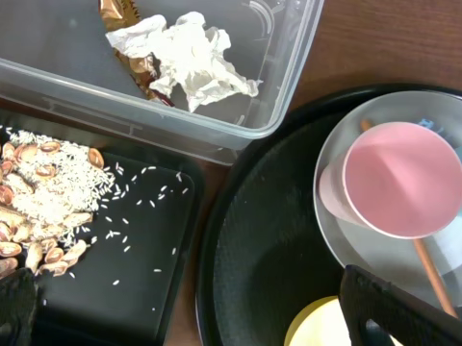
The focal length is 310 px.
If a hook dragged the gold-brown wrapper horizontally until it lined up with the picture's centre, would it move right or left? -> right
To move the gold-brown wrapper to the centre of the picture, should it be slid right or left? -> right
